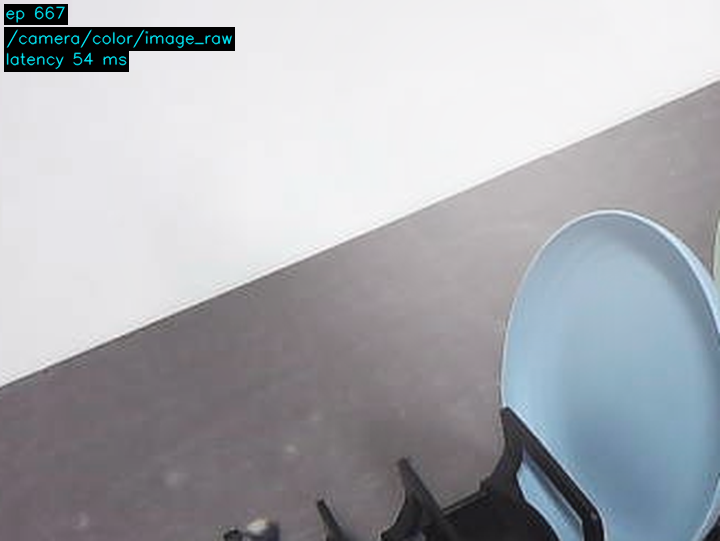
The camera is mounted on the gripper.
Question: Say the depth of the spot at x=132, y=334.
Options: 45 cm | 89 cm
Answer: 89 cm

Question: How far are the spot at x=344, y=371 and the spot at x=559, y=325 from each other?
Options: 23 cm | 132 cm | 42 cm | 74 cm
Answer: 23 cm

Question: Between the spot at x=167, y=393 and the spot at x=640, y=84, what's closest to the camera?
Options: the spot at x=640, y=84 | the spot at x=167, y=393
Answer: the spot at x=167, y=393

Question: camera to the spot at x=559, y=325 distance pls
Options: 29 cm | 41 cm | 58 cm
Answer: 58 cm

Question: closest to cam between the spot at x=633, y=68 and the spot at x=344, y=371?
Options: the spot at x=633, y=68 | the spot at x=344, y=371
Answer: the spot at x=344, y=371

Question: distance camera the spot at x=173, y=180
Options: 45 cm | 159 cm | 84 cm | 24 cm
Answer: 84 cm

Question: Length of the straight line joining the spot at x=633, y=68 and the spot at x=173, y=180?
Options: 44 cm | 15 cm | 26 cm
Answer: 44 cm

